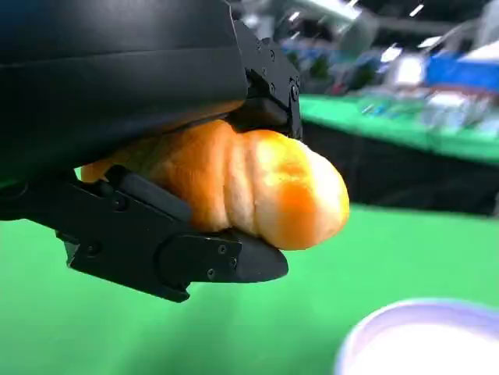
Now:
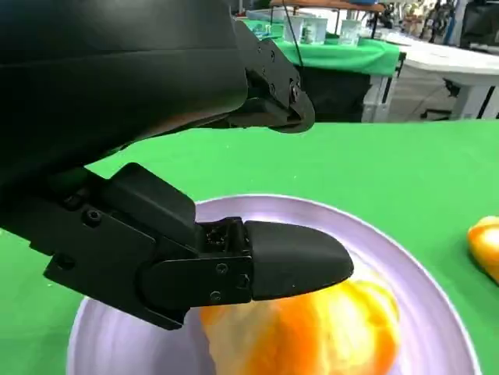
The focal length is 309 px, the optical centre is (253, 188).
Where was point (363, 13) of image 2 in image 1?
out of view
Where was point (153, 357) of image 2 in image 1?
out of view
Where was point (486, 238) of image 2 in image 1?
out of view
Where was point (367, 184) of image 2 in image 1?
out of view
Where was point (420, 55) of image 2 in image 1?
out of view
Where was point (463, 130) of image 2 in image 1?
out of view
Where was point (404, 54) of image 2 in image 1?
out of view
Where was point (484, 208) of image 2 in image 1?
out of view
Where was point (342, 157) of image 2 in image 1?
out of view
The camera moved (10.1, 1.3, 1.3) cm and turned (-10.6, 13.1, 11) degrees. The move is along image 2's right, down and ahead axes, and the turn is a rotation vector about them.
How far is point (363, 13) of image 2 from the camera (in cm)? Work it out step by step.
Match in image 1: out of view, so can't triangulate
Estimated depth ≈ 83.4 cm
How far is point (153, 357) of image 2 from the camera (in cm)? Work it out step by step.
Match in image 1: out of view, so can't triangulate
Estimated depth ≈ 15.1 cm
